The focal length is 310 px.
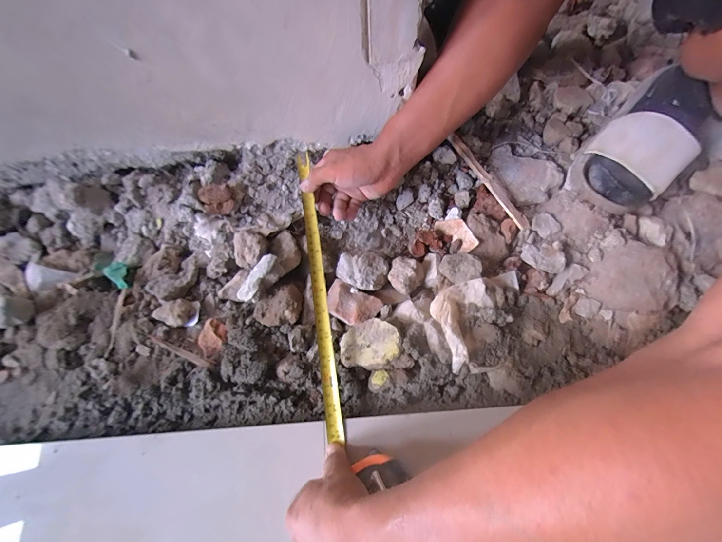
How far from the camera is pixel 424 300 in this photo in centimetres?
39.2

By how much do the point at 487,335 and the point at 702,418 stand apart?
0.876 ft

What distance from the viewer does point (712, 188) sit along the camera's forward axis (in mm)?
420

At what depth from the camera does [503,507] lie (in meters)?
0.136

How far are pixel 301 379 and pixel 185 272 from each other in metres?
0.211

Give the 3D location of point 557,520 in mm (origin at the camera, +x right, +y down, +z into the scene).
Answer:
(76, 96, 121)

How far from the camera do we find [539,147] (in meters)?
0.486

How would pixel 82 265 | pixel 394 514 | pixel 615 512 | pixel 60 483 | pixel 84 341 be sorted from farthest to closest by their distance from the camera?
pixel 82 265 → pixel 84 341 → pixel 60 483 → pixel 394 514 → pixel 615 512

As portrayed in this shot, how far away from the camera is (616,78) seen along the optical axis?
1.685 feet

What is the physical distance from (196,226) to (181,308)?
11.1 cm

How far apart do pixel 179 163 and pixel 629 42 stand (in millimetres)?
740

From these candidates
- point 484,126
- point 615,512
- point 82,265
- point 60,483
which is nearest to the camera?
point 615,512

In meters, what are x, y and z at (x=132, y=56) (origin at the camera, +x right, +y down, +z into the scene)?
(-0.215, -0.202, 0.296)

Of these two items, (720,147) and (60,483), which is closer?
(60,483)

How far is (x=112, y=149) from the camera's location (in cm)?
40.9

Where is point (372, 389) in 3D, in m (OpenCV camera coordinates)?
(0.013, 0.132, 0.352)

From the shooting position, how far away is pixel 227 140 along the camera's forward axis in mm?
406

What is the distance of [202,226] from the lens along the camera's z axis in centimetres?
42.2

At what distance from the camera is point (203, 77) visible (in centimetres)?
32.7

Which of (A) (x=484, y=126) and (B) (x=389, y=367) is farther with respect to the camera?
(A) (x=484, y=126)

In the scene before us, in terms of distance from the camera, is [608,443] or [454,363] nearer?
[608,443]

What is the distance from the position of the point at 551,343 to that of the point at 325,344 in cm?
26.6

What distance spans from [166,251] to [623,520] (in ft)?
1.574
